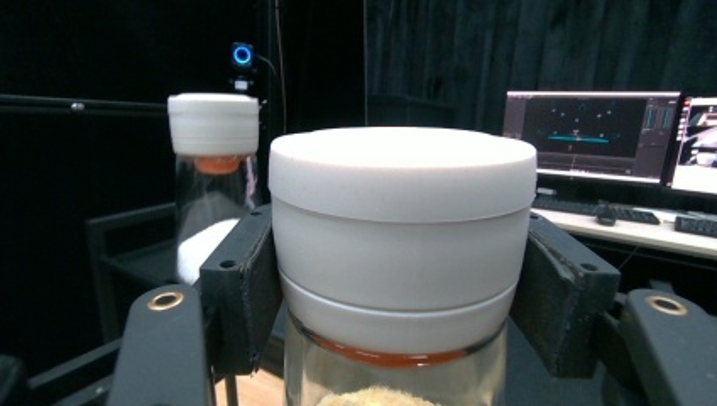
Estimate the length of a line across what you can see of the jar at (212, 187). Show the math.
Actual size: about 5.1 cm
Opposite edges: (176, 188), (257, 187)
Size in the image = sqrt((257 - 176)^2 + (188 - 187)^2) = 81 px
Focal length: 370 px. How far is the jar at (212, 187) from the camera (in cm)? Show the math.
Depth = focal length * actual size / size in the image = 370 * 5.1 / 81 = 23.3 cm
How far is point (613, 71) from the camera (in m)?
1.80
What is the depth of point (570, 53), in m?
1.90
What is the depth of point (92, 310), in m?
0.95
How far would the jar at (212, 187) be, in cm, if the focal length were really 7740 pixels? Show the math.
Depth = focal length * actual size / size in the image = 7740 * 5.1 / 81 = 487.3 cm
